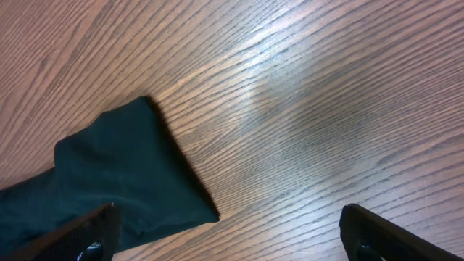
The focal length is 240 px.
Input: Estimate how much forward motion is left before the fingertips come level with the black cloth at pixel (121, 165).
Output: 16.9cm
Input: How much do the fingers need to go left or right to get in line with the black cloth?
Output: left 13.3cm
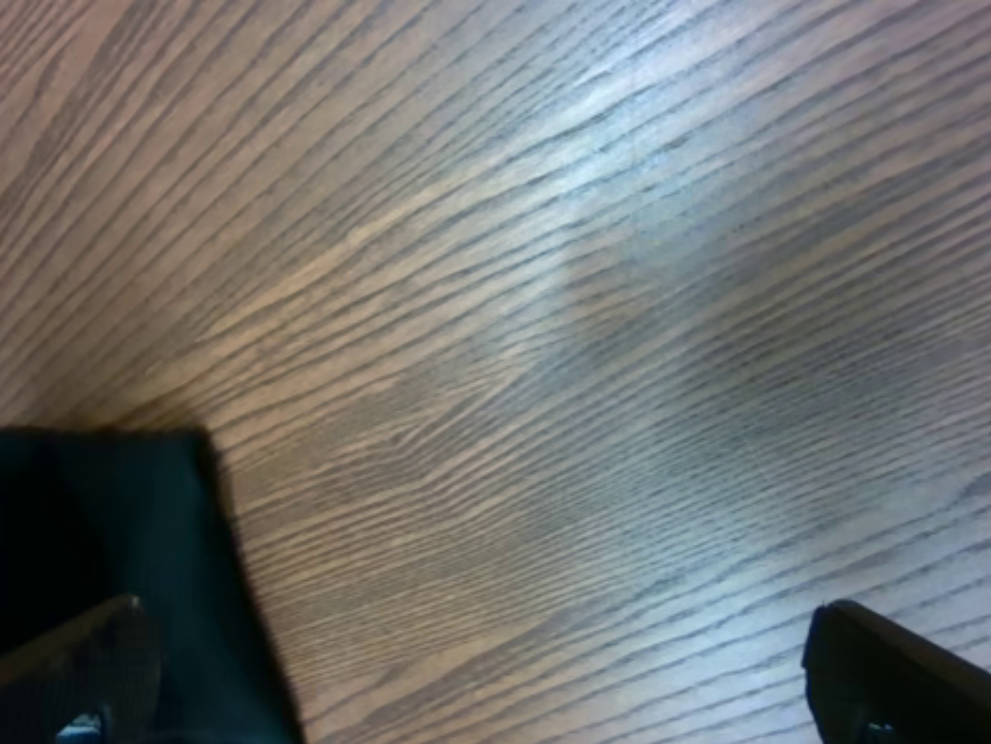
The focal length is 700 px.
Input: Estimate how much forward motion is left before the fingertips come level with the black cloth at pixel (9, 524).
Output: 18.8cm
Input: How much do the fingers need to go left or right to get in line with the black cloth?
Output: left 21.9cm
